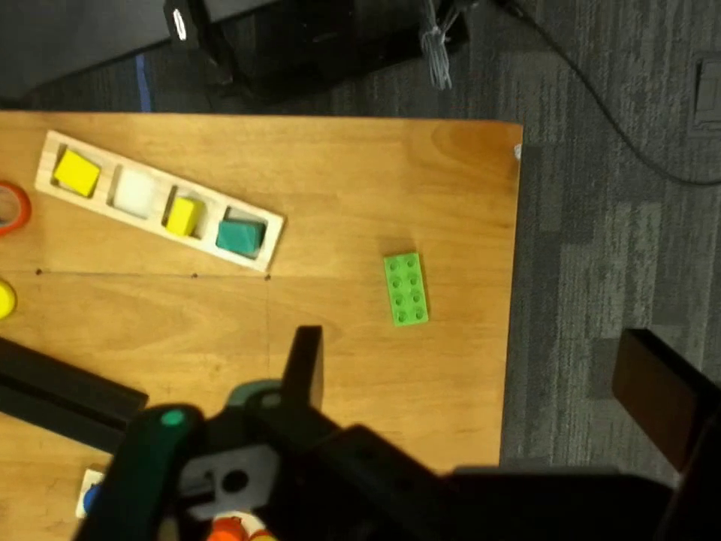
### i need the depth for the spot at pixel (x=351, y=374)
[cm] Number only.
53

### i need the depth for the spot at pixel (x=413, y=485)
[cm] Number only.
8

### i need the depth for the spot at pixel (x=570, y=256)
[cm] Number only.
141

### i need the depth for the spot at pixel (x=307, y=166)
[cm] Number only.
50

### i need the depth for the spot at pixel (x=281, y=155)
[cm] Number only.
49

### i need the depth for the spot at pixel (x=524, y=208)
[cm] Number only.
139

